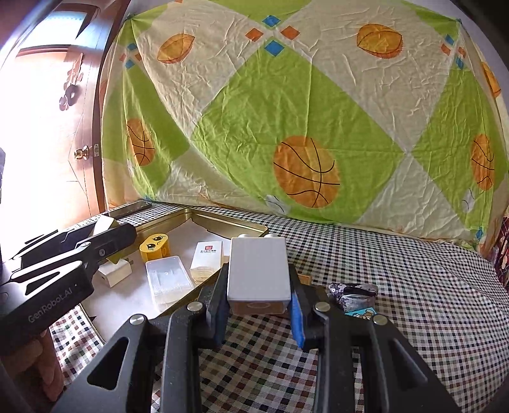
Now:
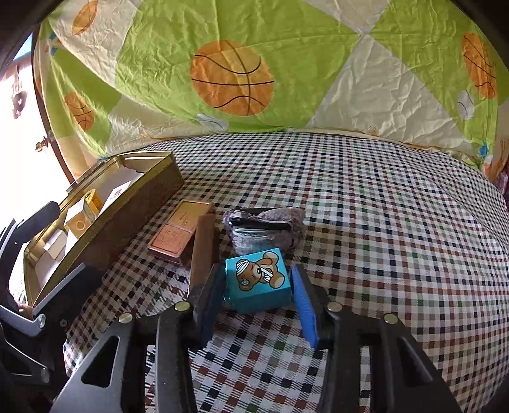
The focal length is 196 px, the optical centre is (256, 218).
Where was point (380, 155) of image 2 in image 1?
[405, 249]
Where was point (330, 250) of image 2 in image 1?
[389, 310]
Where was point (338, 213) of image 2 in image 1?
[388, 289]
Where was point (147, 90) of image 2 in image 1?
[225, 155]
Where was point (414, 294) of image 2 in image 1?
[437, 330]
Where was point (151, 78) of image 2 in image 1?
[234, 146]
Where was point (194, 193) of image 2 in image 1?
hidden
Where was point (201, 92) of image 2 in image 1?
[279, 177]
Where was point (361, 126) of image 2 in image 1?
[393, 225]
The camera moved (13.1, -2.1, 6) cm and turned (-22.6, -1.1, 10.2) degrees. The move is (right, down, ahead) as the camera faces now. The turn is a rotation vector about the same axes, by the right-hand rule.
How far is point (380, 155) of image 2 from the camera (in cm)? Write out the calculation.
Match in image 1: (405, 249)
Lens distortion: too large to triangulate
Depth ≈ 26.5 cm
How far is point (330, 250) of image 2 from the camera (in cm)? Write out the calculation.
Match in image 1: (389, 310)
Lens distortion: too large to triangulate
Depth ≈ 16.0 cm
